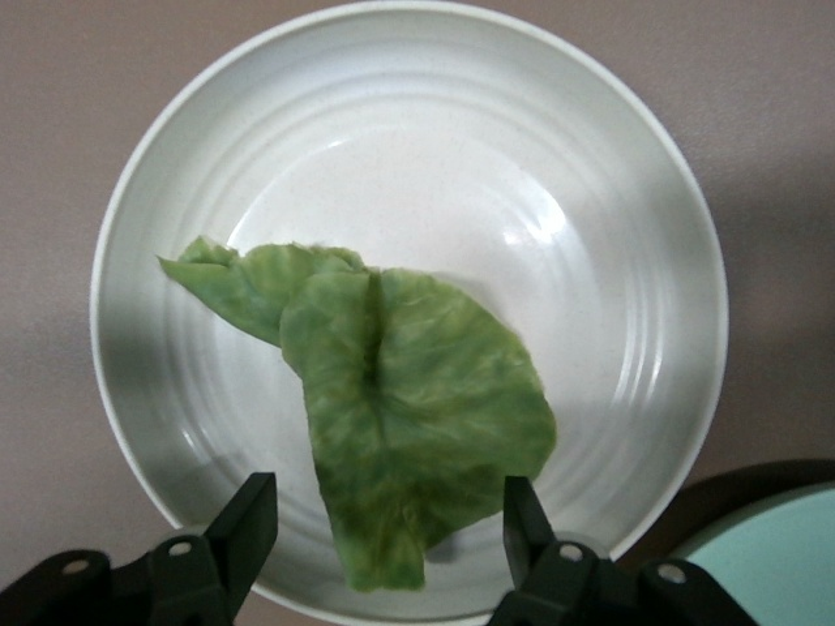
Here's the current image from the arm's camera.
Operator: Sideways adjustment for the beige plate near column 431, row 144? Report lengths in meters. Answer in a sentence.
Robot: Centering the tool tip on the beige plate near column 431, row 144 calls for a sideways translation of 0.014 meters to the right.
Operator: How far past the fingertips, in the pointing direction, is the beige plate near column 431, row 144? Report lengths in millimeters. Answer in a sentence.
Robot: Ignoring sideways offset, the beige plate near column 431, row 144 is ahead of the fingertips along the gripper's pointing direction by 15 millimeters.
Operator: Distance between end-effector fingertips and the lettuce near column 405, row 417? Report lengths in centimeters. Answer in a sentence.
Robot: The lettuce near column 405, row 417 lies roughly 3.0 centimeters from the fingertips.
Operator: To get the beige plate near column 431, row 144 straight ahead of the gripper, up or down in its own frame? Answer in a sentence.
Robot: In the gripper frame, the vertical direction toward the beige plate near column 431, row 144 is up.
